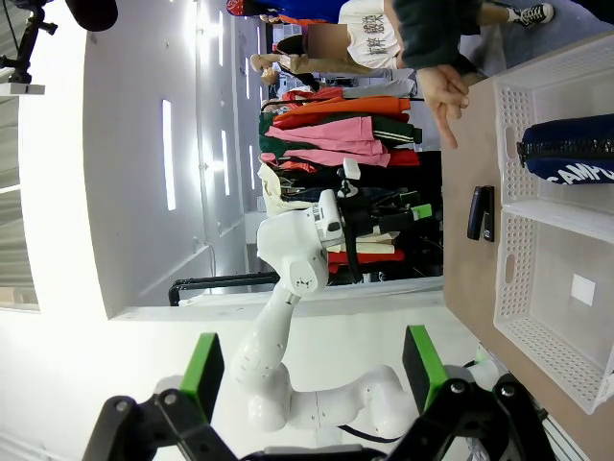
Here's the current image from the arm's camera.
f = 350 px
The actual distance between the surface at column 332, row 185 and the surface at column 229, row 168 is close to 4.08 metres.
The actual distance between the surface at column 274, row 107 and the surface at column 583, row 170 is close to 2.37 metres.
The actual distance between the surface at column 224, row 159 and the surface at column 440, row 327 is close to 4.36 metres.
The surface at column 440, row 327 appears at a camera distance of 1.92 metres.
